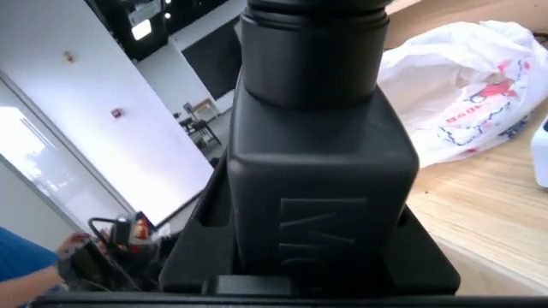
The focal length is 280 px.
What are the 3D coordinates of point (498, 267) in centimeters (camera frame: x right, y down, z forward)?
(19.9, 9.8, 24.3)

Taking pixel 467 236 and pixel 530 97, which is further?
pixel 530 97

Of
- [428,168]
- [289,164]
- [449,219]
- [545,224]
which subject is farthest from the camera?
[428,168]

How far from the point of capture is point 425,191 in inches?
14.07

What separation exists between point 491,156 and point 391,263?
0.358 metres

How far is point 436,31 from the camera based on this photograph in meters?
0.498

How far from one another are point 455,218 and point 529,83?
0.212 meters

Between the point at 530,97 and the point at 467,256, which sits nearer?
the point at 467,256

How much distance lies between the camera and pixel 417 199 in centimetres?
35.5

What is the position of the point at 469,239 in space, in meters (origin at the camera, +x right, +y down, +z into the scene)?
(0.197, 0.083, 0.275)

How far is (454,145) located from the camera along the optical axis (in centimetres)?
36.4

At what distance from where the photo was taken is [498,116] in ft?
1.089

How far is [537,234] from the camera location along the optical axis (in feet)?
0.797

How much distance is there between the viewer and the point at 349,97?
0.204ft

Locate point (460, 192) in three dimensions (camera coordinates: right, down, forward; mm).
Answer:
(219, 43, 322)

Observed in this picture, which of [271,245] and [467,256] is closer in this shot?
[271,245]

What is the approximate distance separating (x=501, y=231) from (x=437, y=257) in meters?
0.262

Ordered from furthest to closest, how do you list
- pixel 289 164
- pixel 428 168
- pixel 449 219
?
1. pixel 428 168
2. pixel 449 219
3. pixel 289 164

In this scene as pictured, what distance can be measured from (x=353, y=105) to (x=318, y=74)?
1.2 cm

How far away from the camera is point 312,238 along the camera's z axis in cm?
6.3

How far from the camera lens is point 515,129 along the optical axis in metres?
0.343

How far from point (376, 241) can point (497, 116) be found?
371mm

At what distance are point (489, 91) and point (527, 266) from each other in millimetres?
328
